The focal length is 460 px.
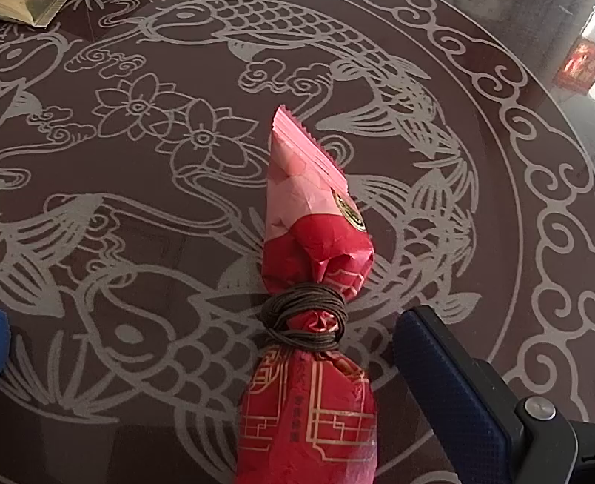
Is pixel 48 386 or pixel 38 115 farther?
pixel 38 115

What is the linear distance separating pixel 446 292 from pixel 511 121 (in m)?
0.094

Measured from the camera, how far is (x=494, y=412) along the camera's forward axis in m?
0.078

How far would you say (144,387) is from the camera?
10.8 centimetres

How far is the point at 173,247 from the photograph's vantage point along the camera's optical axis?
0.419ft

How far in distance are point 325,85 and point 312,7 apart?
5.6 centimetres

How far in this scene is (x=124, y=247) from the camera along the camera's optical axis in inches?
4.90

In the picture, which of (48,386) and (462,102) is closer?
(48,386)

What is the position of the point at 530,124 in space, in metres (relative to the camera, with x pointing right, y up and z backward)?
(0.109, 0.048, -0.185)

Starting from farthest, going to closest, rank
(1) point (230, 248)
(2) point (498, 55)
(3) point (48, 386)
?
1. (2) point (498, 55)
2. (1) point (230, 248)
3. (3) point (48, 386)

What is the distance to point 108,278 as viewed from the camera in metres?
0.119

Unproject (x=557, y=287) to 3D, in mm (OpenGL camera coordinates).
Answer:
(95, -19, -146)

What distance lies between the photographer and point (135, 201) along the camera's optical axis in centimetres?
13.2

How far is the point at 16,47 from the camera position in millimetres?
155

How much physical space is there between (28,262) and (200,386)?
61 millimetres

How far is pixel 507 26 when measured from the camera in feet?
0.742

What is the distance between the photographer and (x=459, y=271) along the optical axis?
14.2 centimetres

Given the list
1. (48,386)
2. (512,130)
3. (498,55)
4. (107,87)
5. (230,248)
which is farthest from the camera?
(498,55)

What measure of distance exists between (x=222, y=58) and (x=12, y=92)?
85 millimetres

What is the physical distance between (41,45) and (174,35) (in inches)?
2.31

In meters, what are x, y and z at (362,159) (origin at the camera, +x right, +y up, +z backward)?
(0.023, 0.028, -0.156)

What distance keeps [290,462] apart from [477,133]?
146 mm

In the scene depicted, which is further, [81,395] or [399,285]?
[399,285]
